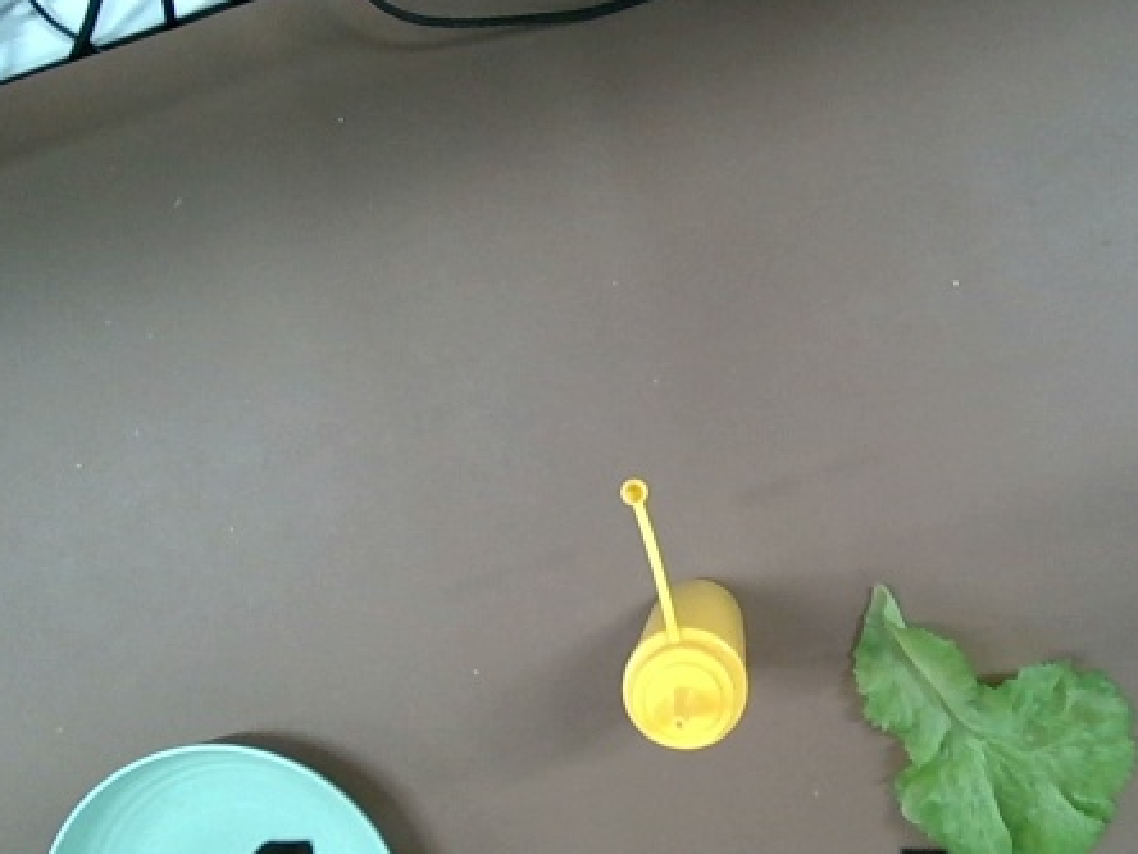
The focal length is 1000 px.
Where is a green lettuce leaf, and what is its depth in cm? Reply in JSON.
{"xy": [1018, 768], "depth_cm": 50.0}
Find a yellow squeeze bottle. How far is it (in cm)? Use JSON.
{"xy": [688, 665], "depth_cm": 36.4}
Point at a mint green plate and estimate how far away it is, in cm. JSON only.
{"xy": [165, 832], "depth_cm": 53.0}
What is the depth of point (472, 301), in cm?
51.0
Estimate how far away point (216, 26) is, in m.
0.509
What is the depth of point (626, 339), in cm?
50.7
